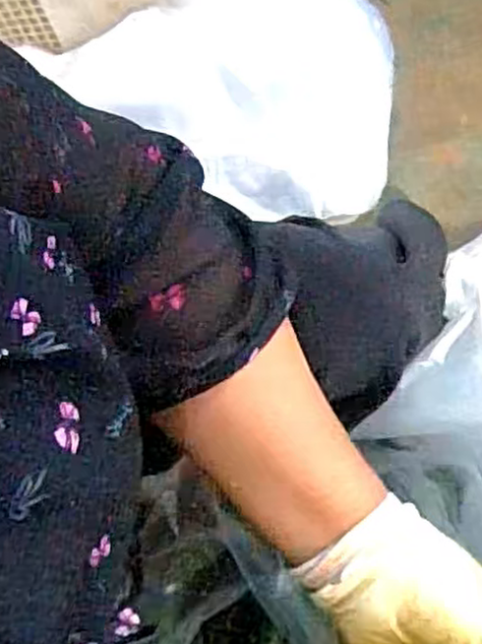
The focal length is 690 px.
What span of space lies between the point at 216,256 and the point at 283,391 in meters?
0.07

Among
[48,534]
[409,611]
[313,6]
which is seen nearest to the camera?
[48,534]

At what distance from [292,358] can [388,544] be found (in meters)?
0.10

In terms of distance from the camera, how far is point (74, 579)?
260mm

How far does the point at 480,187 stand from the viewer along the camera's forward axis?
84.4cm

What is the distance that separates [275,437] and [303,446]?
0.01m

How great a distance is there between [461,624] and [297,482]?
0.316ft

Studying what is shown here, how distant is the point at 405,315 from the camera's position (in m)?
0.45

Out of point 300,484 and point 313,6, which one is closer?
point 300,484

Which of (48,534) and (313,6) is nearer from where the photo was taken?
(48,534)

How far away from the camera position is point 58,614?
0.25m

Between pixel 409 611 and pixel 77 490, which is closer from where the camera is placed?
pixel 77 490

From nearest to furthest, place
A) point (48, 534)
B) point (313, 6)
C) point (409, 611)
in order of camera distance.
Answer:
point (48, 534) < point (409, 611) < point (313, 6)

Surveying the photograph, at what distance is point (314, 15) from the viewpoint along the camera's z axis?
710mm

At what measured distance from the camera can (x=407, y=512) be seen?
38.5 centimetres

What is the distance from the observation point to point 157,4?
77.2 cm

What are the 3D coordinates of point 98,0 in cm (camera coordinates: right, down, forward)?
(-17.1, -38.1, 77.0)

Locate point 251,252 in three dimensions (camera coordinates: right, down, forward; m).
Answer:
(0.006, -0.038, 0.368)

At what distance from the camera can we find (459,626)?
1.180ft

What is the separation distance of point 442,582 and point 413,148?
60.5 centimetres

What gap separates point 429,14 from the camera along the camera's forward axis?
886 millimetres

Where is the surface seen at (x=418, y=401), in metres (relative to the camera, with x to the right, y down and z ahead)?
(0.146, 0.060, 0.595)

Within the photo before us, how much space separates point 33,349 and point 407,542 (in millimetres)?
225
